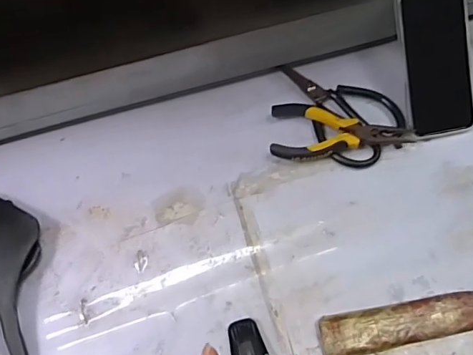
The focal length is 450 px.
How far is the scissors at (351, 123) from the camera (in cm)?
54.3
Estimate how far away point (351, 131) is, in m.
0.507
